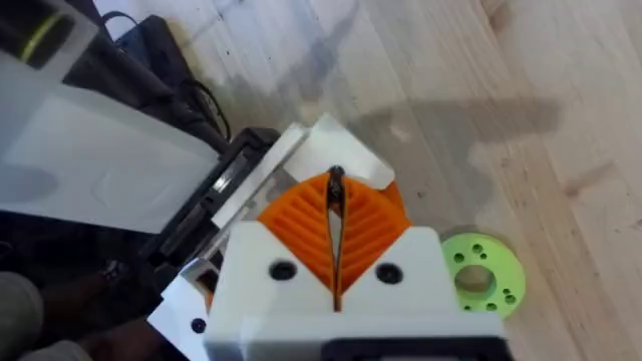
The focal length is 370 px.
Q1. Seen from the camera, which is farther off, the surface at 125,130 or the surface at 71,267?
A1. The surface at 71,267.

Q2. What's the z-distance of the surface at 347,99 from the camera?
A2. 37.0 centimetres.

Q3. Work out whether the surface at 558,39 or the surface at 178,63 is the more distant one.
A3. The surface at 178,63.

